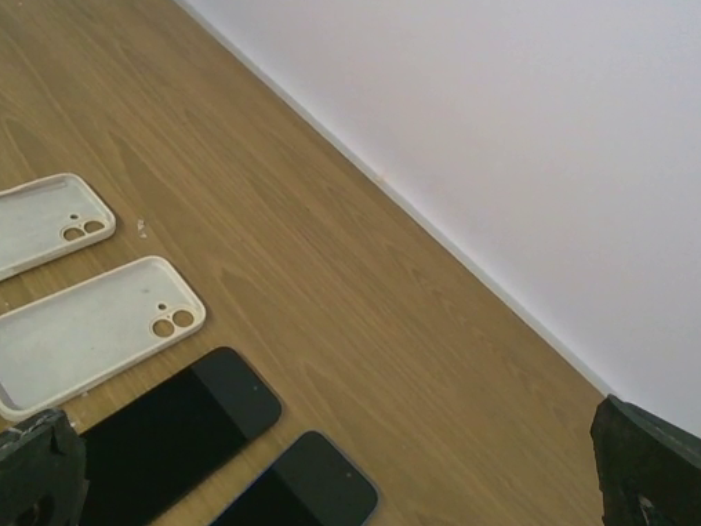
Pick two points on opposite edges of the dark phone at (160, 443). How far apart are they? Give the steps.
Physical size ~ 7.0 cm
Opposite edges: (129, 404), (194, 487)
Size in pixels = sqrt((194 - 129)**2 + (487 - 404)**2) = 105 px
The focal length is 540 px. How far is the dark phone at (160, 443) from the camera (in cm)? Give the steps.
Depth = focal length * physical size / size in pixels = 540 * 7.0 / 105 = 36.0 cm
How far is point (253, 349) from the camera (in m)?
0.423
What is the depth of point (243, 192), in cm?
53.5
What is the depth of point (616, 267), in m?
0.501
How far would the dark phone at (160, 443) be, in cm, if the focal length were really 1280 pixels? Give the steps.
Depth = focal length * physical size / size in pixels = 1280 * 7.0 / 105 = 85.3 cm
